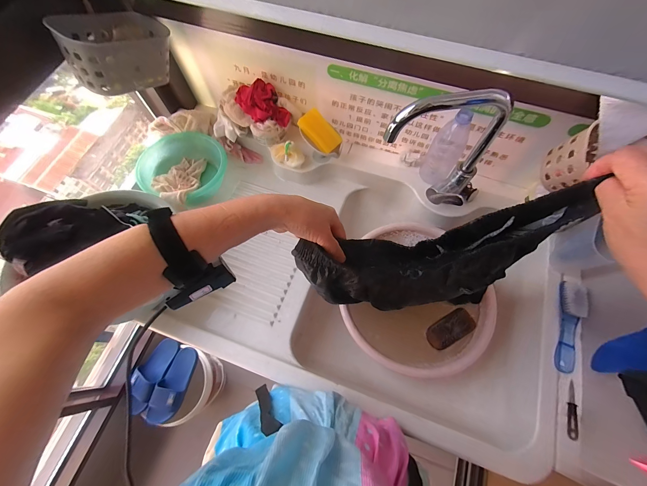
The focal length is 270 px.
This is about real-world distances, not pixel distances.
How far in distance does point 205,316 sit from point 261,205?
16.85 inches

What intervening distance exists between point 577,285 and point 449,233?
48.3 centimetres

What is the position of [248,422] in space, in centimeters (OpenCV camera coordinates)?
(-11.3, 26.8, 40.9)

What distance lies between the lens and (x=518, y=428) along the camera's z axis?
538 mm

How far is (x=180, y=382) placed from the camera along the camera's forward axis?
1023 mm

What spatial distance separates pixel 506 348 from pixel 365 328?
13.99 inches

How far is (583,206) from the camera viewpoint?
267mm

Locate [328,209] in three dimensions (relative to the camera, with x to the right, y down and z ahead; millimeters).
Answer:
(6, -42, 343)

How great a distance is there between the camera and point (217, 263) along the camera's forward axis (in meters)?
0.315

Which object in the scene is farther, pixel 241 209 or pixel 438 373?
pixel 438 373

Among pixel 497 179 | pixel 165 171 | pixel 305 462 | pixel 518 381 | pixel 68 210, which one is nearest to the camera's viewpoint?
pixel 305 462

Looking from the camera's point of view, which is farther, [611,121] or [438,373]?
[438,373]

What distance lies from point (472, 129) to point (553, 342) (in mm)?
480

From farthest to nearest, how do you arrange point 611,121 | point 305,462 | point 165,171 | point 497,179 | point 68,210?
point 165,171
point 497,179
point 68,210
point 611,121
point 305,462

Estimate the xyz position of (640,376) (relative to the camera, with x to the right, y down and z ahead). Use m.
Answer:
(0.289, 0.121, 0.249)

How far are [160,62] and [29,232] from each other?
17.08 inches

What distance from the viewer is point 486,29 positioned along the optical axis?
0.448 metres

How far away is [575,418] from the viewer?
51.4 centimetres

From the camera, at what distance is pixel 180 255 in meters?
0.256

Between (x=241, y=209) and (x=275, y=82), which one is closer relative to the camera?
(x=241, y=209)

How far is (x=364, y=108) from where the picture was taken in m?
0.654

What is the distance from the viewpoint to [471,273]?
36.8 centimetres

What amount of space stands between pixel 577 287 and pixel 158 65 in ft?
3.410
